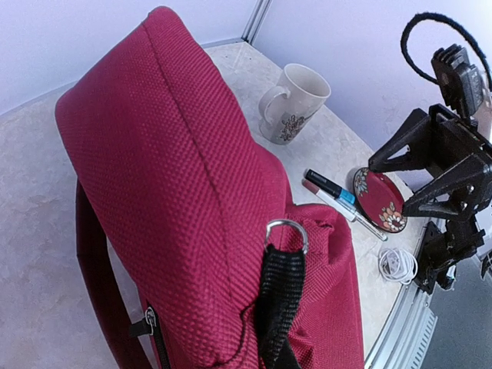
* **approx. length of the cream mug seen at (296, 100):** 0.157 meters.
